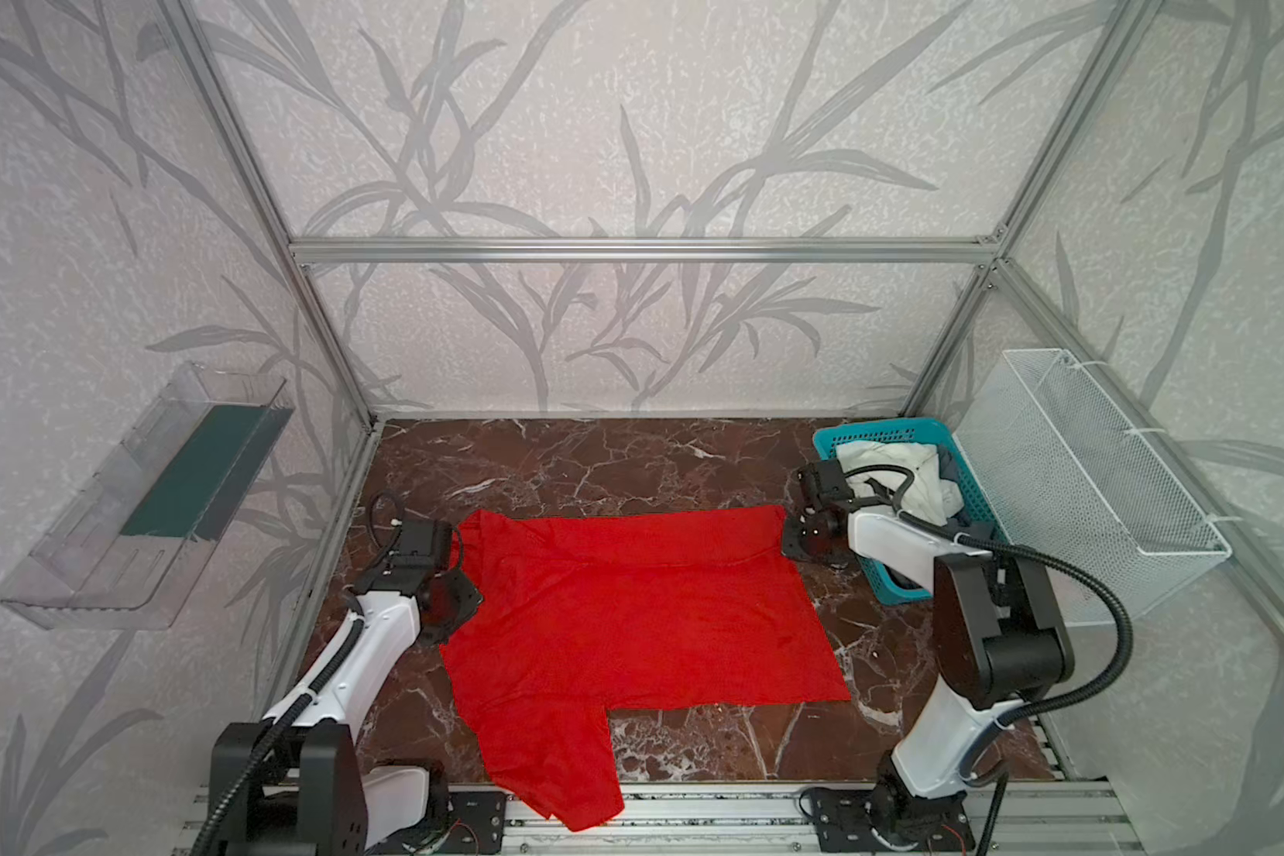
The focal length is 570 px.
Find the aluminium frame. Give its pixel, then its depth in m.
(300, 252), 0.964 m
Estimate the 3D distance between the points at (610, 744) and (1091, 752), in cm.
68.6
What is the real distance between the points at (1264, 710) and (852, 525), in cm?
44.6
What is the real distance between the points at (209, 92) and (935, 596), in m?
1.084
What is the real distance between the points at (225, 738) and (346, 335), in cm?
87.4
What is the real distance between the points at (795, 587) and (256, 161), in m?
1.090
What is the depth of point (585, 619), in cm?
95.5
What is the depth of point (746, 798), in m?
0.783
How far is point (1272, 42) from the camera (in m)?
0.596
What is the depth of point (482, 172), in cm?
89.9
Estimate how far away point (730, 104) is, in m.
0.830
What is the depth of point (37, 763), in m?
0.566
